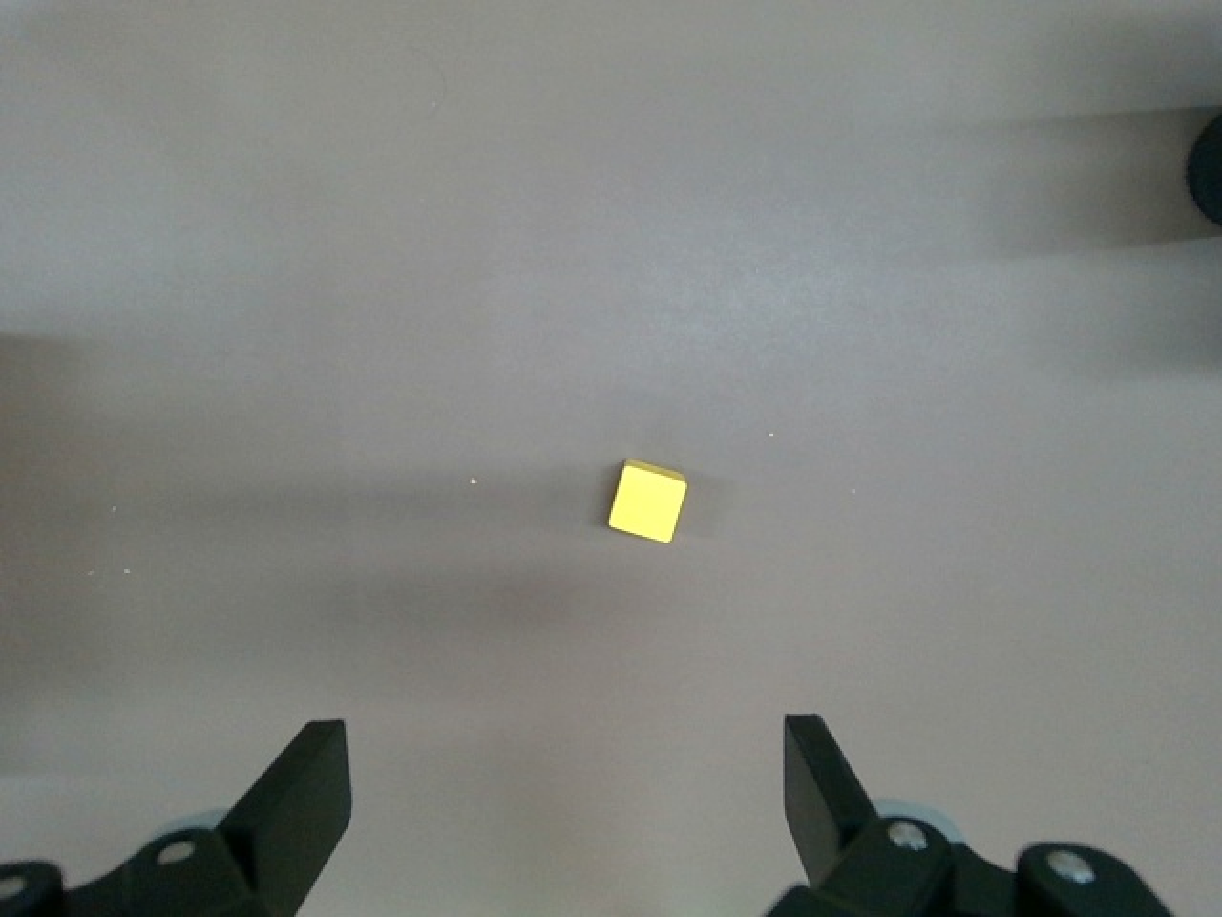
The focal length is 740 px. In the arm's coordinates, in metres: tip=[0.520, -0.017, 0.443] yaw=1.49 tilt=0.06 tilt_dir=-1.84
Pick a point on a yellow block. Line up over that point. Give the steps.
Yellow block: at (652, 491)
Spot straight below the gripper: (628, 485)
Error right in the picture ≈ 0.017 m
Error up in the picture ≈ -0.005 m
Picture right, in the arm's axes = (cos(yaw), sin(yaw)) = (cos(1.49), sin(1.49)) = (0.081, 0.997)
Picture up, in the arm's axes = (-sin(yaw), cos(yaw)) = (-0.997, 0.081)
Move = error right × picture right + error up × picture up = 0.017 × (0.081, 0.997) + (-0.005) × (-0.997, 0.081) = (0.006, 0.017) m
New position = tip + move = (0.520, -0.017) + (0.006, 0.017) = (0.526, 0.000) m
Length of the move = √(0.006² + 0.017²) = 0.018 m
Already lined up (within 0.02 m)? 0.018 < 0.02, so yes
